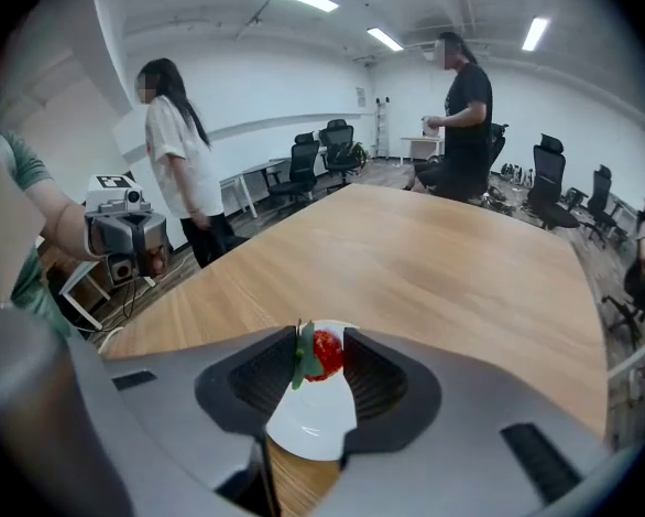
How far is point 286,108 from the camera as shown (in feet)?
7.889

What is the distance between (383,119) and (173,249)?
6.099 metres

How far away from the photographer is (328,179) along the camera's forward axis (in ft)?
11.472

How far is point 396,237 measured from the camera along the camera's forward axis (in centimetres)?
35.7

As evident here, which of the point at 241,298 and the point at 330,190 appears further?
the point at 330,190

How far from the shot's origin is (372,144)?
4533 mm

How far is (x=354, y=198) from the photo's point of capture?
1.756 ft

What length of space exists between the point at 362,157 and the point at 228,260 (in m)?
2.507

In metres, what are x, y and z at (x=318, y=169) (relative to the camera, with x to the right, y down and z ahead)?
(-0.093, -2.131, 3.624)

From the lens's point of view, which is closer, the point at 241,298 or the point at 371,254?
the point at 241,298

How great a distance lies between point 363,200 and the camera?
52.1 centimetres

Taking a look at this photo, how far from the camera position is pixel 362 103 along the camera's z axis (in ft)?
11.501

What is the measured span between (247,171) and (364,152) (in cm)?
183.8

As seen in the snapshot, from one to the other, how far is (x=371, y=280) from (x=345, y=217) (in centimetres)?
22.8

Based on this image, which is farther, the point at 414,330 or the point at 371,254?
the point at 371,254

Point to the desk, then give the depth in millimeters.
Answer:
(441, 267), 276 millimeters

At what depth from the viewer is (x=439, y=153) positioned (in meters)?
3.341

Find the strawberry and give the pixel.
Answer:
(327, 356)

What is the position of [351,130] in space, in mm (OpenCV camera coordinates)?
(477, -2060, 2218)

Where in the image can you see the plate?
[310, 426]
